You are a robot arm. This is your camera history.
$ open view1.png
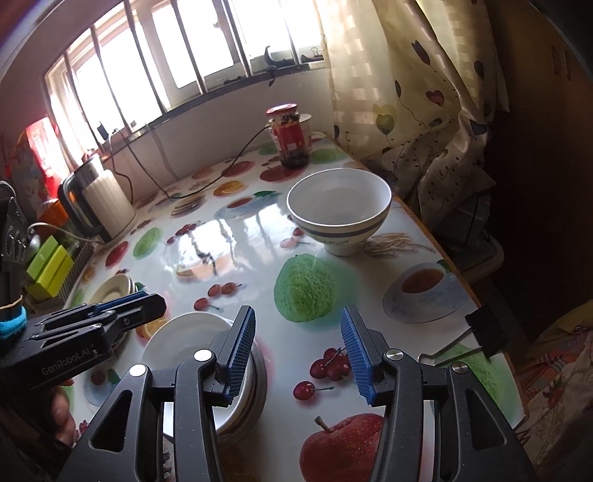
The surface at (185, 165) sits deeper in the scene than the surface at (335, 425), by 0.489 m.
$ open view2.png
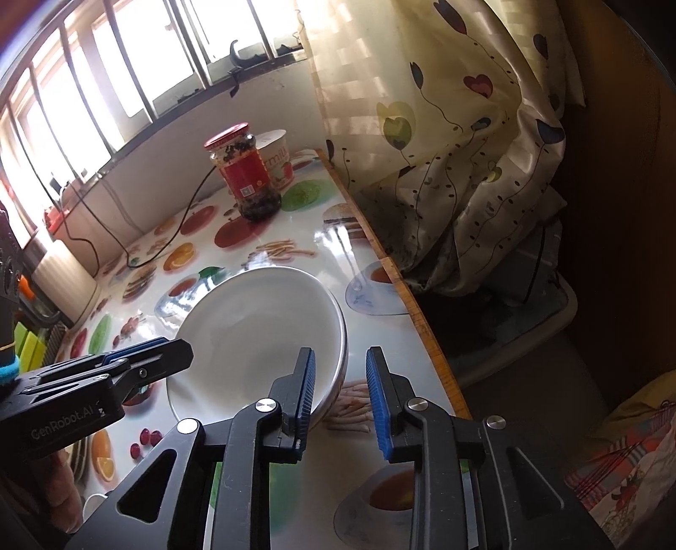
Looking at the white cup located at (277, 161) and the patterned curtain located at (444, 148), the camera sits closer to the patterned curtain.
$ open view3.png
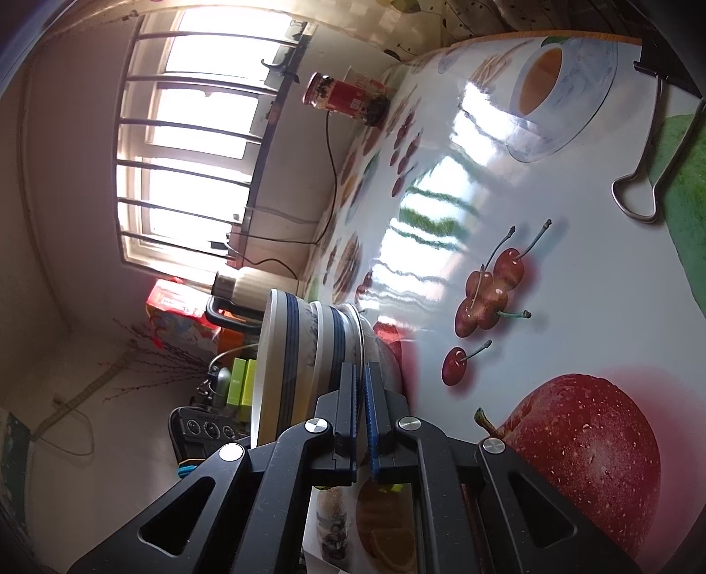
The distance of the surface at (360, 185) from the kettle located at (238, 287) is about 0.412 m.
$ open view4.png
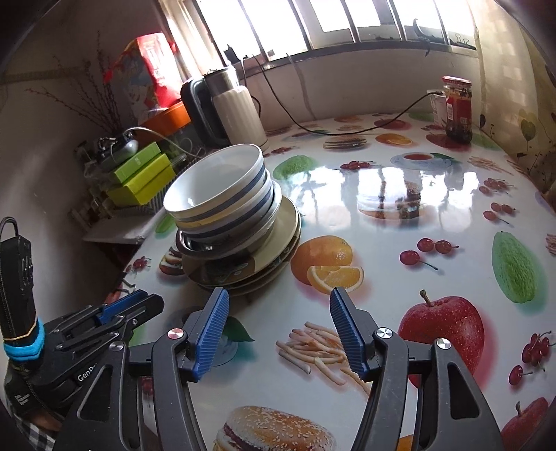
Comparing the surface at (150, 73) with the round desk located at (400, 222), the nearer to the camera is the round desk located at (400, 222).
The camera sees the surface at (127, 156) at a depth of 0.462 m.
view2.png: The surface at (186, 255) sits 0.362 m from the camera.
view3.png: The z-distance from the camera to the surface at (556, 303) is 0.075 m.
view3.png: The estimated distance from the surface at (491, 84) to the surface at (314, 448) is 0.218 m.
